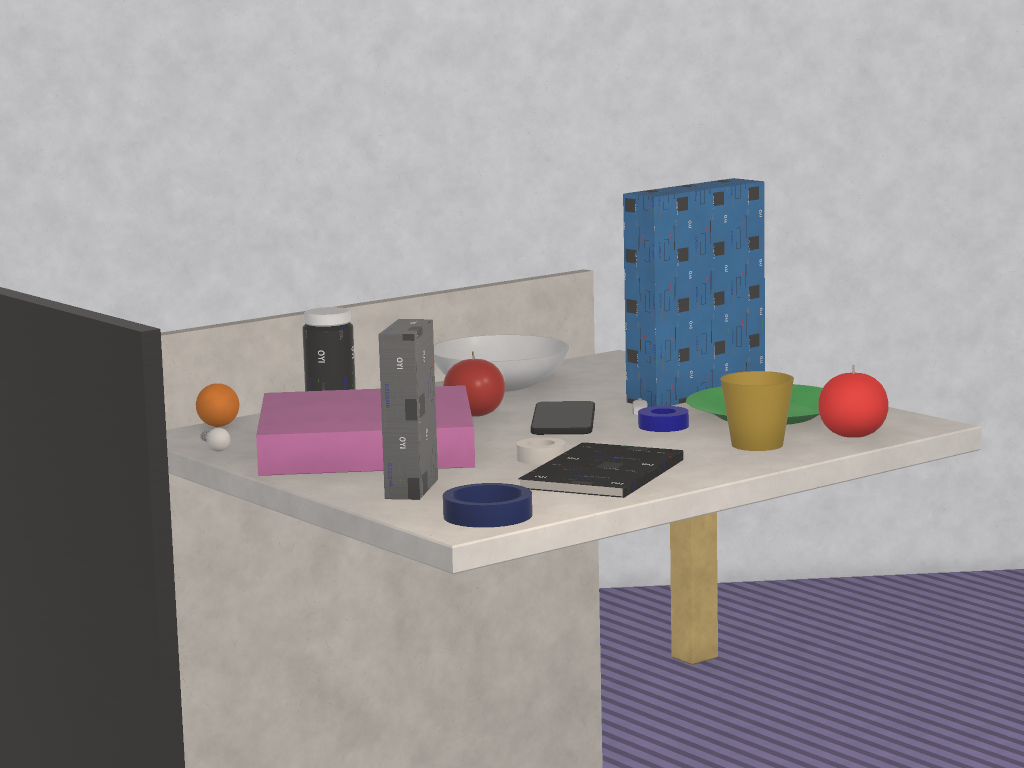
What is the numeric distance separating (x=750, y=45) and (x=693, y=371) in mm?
2231

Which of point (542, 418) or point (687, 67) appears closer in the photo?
point (542, 418)

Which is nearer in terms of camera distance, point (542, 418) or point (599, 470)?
point (599, 470)

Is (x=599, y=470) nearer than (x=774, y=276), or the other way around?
(x=599, y=470)

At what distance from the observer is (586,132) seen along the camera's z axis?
17.017ft

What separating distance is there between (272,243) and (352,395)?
2.286 m

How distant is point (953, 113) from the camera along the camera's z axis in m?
5.238

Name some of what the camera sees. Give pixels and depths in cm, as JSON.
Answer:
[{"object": "box", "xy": [693, 287], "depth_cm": 305.8}]

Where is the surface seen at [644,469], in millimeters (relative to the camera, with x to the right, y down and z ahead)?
(148, 95, 2688)

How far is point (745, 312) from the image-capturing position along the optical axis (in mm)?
3127

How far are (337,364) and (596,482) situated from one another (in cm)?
53.5

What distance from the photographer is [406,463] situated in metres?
2.620

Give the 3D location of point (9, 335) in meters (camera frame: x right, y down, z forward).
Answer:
(-0.499, -0.048, 2.394)

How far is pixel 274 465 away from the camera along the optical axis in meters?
2.751

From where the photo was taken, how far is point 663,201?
300.2 centimetres

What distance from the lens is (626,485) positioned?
2.620 m

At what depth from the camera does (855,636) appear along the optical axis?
5.009 m

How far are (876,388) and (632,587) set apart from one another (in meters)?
2.604
